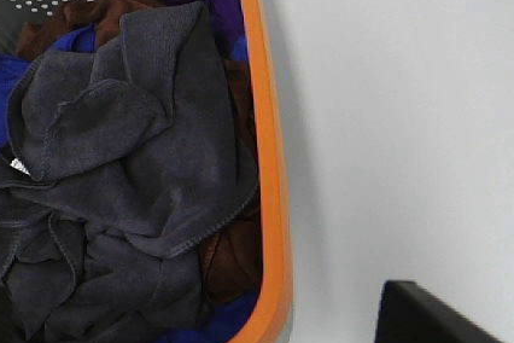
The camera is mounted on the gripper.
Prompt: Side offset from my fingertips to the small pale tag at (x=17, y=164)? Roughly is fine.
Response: 12 cm to the left

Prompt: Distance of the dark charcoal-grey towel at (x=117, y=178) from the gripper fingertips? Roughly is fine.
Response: ~29 cm

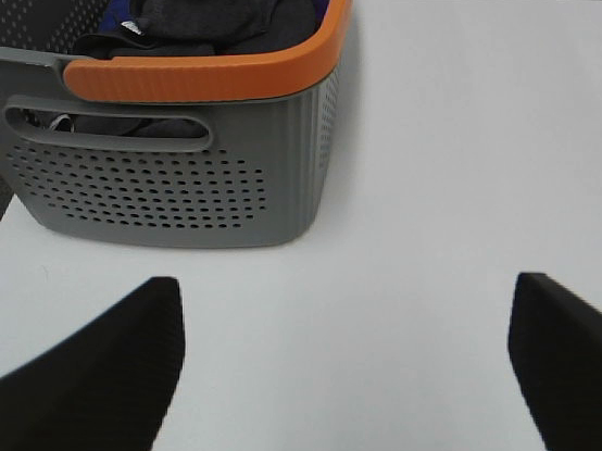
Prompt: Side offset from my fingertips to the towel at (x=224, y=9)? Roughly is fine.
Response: 10 cm to the left

